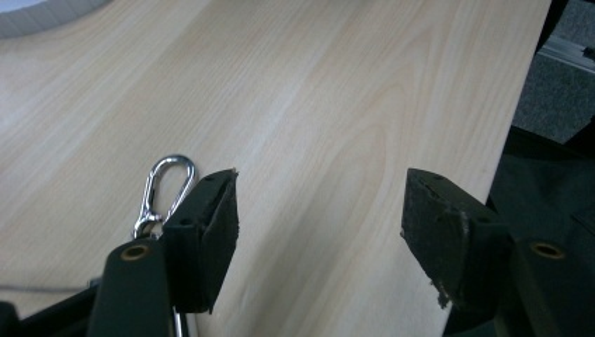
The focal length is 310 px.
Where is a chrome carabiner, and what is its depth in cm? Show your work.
Location: (149, 218)
Endpoints: (132, 233), (186, 157)
Apparent span = sqrt((186 - 132)^2 + (233 - 157)^2) = 93 px
Physical span: about 4.2 cm
Depth = focal length * physical span / apparent span = 310 * 4.2 / 93 = 14.0 cm
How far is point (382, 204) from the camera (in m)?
0.146
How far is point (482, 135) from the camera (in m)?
0.161
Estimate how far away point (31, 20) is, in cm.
17.2
